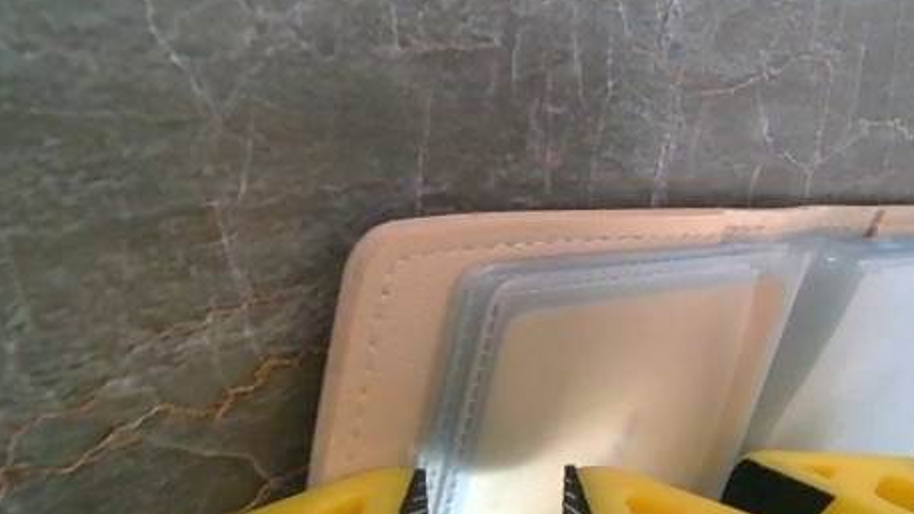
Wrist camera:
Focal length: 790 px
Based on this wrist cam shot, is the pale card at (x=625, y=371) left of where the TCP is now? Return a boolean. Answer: False
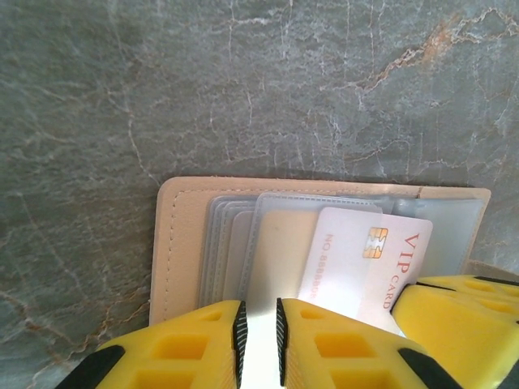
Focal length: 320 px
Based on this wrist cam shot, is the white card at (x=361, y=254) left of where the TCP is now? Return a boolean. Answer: False
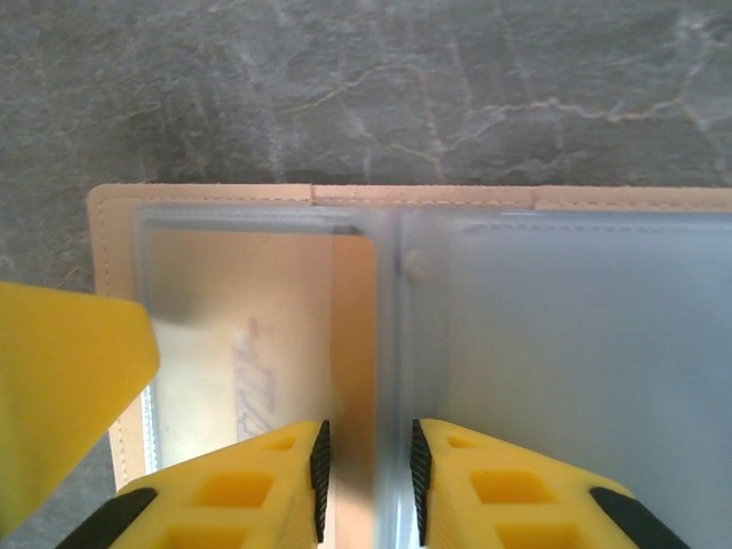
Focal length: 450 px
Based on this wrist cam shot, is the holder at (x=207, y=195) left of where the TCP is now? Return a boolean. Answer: True
